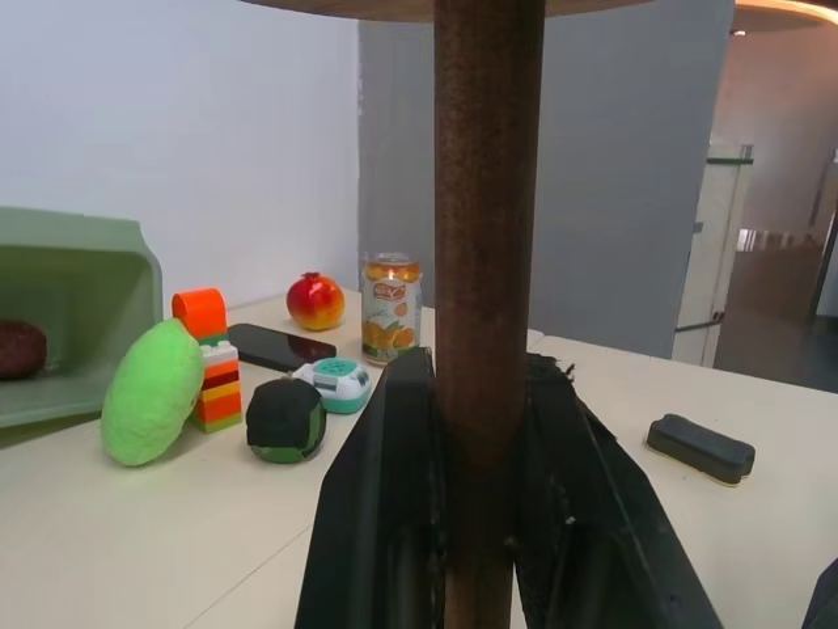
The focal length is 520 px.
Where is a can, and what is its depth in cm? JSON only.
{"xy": [390, 305], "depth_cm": 53.8}
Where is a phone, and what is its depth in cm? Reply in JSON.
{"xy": [279, 349], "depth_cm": 56.9}
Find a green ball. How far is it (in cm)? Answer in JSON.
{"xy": [287, 421], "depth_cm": 36.3}
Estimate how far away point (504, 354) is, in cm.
6.8
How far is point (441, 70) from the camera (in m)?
0.065
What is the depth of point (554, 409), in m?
0.071
